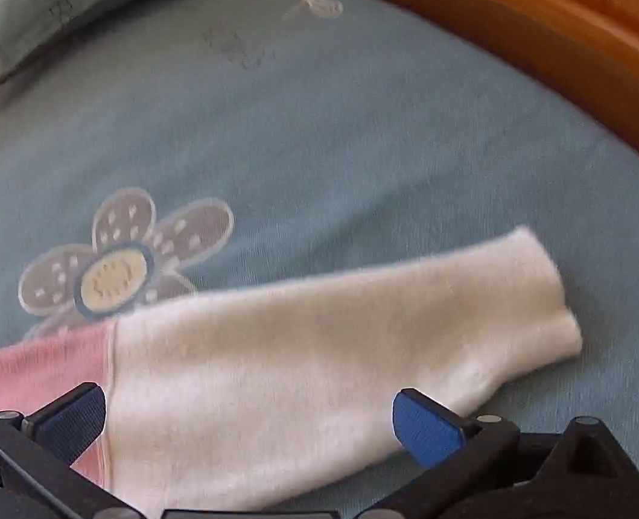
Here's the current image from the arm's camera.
<question>What's the distance to the point at [252, 108] from the camera position? Use mm.</question>
<answer>approx. 313 mm</answer>
<question>Does the point at [286, 129] appear closer to the camera than the point at [361, 256] in this picture?</question>
<answer>no</answer>
<question>Tell me the distance between the camera and the point at [25, 168]. Use mm.</question>
<answer>approx. 348 mm</answer>
<question>how far away is the point at [276, 54] from the camera in this shot
Use mm.</question>
<answer>approx. 353 mm</answer>
<question>how far away is the point at [351, 50] from the point at [252, 108]
Use mm.</question>
<answer>approx. 97 mm</answer>
<question>Find the distance between the point at [110, 148] and the camera. Use mm.</question>
<answer>approx. 329 mm</answer>
<question>Estimate how far the point at [110, 148] lies from the point at [276, 54] in the physical scene. Use mm.</question>
<answer>approx. 159 mm</answer>
